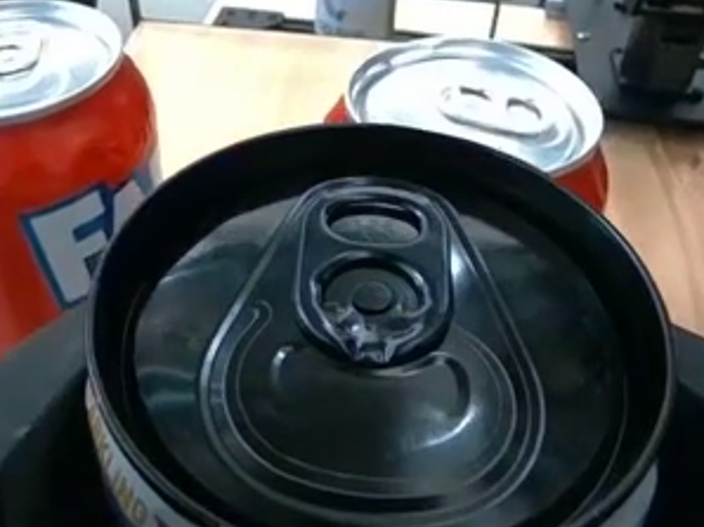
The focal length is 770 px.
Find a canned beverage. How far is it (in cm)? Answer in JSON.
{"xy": [478, 90], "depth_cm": 16.7}
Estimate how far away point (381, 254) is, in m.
0.080
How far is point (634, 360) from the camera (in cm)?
8.0
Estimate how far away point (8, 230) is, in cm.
16.6
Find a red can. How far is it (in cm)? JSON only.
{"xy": [22, 116], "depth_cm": 15.8}
